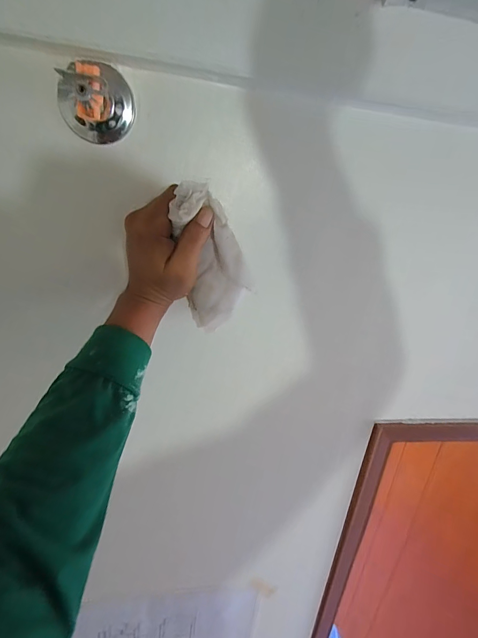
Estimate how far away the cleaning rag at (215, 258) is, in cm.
34.1
